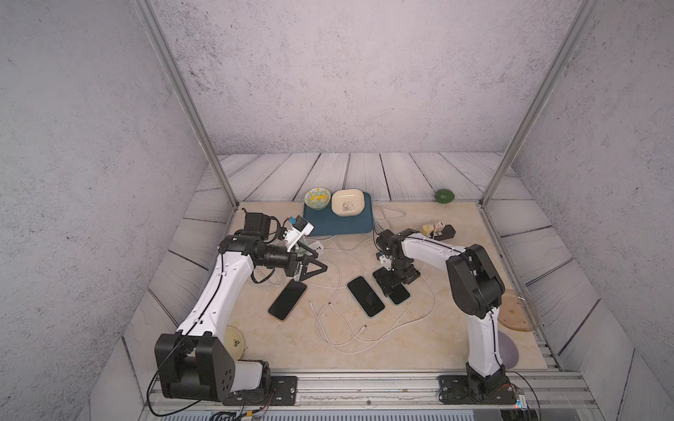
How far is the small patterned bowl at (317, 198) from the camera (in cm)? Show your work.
Edges: (304, 198), (330, 198)
Real size ≈ 12.0 cm
Size in pixels = 330 − 304 = 26 px
Focal length ≈ 270 px
Distance from the camera = focal length × real size ÷ size in pixels = 270 × 12.0 ÷ 26 = 124.6 cm
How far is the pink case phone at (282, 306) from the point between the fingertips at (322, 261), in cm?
29.5
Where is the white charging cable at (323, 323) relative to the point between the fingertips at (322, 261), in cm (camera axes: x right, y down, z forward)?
-0.7, 22.5, 14.4
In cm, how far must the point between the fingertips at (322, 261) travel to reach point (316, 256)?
4.7
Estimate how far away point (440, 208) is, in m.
1.216
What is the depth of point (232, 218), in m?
1.245
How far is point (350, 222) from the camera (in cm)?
112.1
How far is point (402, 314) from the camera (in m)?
0.895
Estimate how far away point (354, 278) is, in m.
0.973
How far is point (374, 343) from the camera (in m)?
0.835
